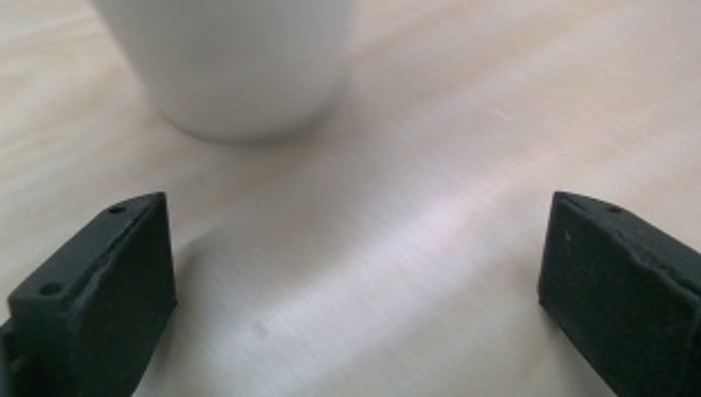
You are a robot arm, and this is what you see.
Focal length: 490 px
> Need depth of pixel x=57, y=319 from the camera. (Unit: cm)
5.8
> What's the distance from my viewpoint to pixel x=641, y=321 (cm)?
7.2
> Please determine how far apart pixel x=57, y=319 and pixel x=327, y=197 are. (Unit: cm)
7.0
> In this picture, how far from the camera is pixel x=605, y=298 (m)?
0.080
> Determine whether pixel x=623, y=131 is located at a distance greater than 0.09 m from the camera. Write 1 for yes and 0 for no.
1
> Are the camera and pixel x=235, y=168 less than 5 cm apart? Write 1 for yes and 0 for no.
0
